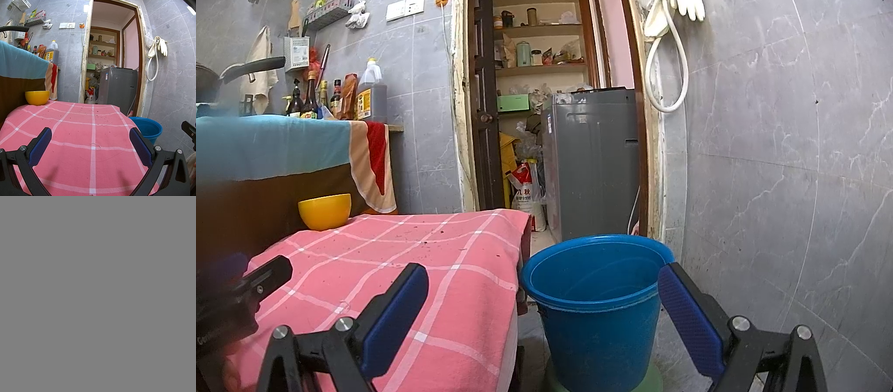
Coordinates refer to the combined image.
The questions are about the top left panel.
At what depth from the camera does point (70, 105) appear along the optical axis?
1.566 ft

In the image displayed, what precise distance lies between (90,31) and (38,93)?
0.878 metres

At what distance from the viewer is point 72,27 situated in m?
0.752

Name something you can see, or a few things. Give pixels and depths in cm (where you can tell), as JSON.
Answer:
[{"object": "grey washing machine", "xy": [117, 87], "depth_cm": 134.7}, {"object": "yellow bowl", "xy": [37, 97], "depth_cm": 35.2}, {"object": "thin thread", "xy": [96, 145]}, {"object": "pink checked cloth", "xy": [74, 129], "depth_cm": 23.4}]

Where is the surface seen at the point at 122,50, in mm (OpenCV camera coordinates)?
(617, -1153, 1965)

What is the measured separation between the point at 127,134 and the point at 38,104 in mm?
394

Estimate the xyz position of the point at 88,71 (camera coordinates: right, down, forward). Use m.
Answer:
(-0.190, -0.590, 1.975)

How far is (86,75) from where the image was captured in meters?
1.923

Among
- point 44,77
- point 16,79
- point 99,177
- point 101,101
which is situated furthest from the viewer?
point 101,101

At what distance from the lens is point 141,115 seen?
1.064 m

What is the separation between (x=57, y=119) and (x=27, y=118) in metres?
0.106

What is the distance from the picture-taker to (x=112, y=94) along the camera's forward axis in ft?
4.415

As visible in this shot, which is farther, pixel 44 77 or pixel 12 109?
pixel 44 77

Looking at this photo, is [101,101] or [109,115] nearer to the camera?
[109,115]

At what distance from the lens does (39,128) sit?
0.206 metres

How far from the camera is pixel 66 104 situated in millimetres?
473

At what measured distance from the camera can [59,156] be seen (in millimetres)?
142

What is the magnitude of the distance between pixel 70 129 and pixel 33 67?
34.8cm
